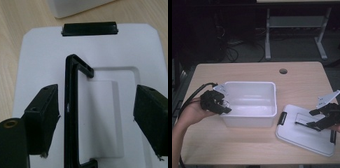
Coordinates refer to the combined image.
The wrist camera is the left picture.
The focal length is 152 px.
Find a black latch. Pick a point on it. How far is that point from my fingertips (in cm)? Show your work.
Where the fingertips would meet: pixel (93, 95), depth ≈ 11.2 cm
Black latch: pixel (89, 29), depth ≈ 19.1 cm
Ahead = object depth - fingertip depth = 19.1 - 11.2 = 7.9 cm
Right of the fingertips ≈ 0.2 cm
Down from the fingertips ≈ -7.8 cm
Straight-line distance = √(ahead² + right² + down²) = √(7.9² + 0.2² + (-7.8)²) = 11.1 cm
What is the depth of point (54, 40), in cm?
19.0
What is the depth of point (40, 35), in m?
0.193
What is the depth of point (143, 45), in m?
0.183
